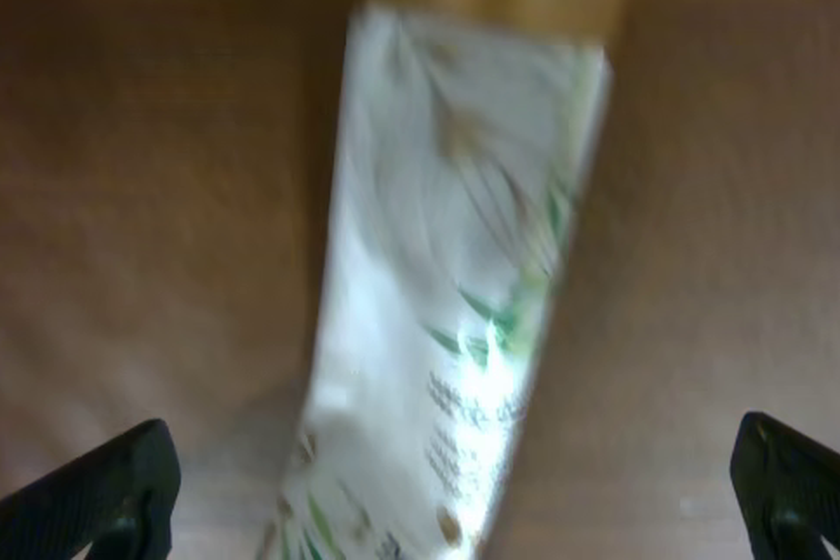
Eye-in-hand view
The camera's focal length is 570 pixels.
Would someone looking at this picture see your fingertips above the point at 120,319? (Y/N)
N.

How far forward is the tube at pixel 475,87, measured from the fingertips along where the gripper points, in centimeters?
Roughly 2.0 cm.

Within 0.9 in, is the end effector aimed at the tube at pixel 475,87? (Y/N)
N

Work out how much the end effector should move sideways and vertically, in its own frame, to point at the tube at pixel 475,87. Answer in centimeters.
0.4 cm right, then 5.6 cm up.

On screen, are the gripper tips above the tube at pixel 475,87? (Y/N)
N.

